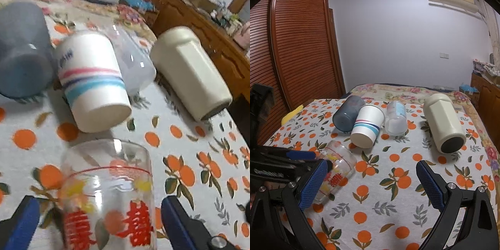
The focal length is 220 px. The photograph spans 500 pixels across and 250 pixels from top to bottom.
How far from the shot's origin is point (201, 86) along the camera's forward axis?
11.36 inches

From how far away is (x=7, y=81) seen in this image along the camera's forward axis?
0.165 meters

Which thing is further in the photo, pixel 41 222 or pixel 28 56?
pixel 28 56

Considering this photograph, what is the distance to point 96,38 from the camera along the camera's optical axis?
0.663 ft

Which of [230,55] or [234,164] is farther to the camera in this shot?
[230,55]

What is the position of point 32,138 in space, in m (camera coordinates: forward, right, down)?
(0.175, -0.080, 0.011)

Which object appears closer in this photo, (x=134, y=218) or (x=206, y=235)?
(x=206, y=235)

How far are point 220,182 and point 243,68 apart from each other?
1.286m

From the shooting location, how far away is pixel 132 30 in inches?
45.92

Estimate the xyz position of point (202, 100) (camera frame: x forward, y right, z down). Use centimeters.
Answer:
(29.0, 11.0, -3.5)

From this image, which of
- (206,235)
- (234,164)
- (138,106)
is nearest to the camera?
(206,235)

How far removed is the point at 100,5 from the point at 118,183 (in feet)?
4.681

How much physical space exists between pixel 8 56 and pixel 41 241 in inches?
5.76

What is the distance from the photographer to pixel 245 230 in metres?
0.238

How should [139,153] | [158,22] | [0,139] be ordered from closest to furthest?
1. [139,153]
2. [0,139]
3. [158,22]

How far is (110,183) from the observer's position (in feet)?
0.375

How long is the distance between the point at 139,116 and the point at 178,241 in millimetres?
189

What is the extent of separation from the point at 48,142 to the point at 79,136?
3.2 cm

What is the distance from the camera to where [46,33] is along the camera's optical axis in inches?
7.73

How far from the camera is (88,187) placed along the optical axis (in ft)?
0.375

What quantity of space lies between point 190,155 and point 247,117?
1.310m

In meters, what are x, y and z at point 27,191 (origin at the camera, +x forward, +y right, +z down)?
(0.145, -0.073, 0.049)

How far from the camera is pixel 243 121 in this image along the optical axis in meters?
1.363
